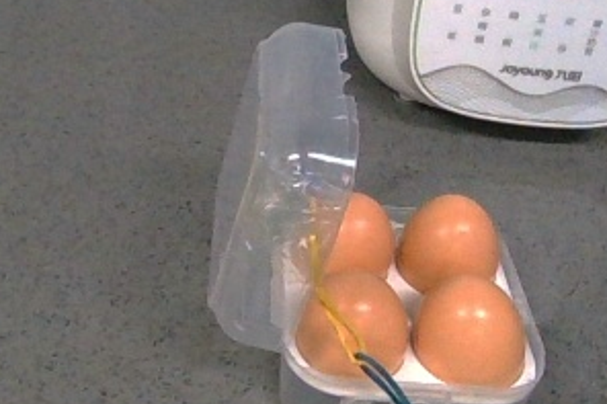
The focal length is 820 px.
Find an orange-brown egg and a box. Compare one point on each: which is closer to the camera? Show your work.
Orange-brown egg: pixel (466, 339), depth ≈ 28.9 cm
Box: pixel (290, 163), depth ≈ 23.5 cm
Compare the depths: 23.5 < 28.9
Closer to the camera: box
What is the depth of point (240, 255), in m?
0.259
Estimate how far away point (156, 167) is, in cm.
45.3
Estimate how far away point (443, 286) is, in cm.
31.1
